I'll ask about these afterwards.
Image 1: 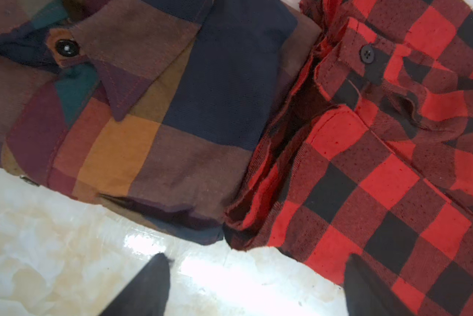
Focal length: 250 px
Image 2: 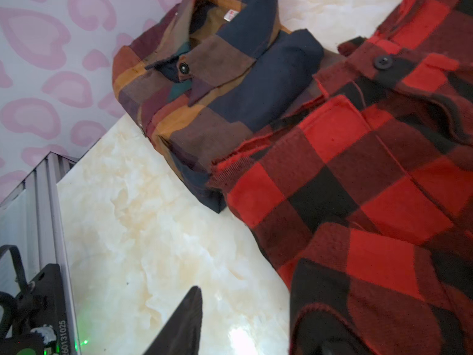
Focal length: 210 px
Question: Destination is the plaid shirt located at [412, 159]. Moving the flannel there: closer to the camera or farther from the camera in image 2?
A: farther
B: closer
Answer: B: closer

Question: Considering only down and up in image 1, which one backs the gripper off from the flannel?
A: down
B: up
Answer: A: down

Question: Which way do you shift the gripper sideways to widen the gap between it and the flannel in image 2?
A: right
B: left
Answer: A: right

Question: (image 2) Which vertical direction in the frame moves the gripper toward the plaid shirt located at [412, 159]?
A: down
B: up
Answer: B: up

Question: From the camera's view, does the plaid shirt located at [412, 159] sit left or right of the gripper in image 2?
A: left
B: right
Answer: B: right

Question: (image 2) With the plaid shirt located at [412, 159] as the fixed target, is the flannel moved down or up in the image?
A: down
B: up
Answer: A: down

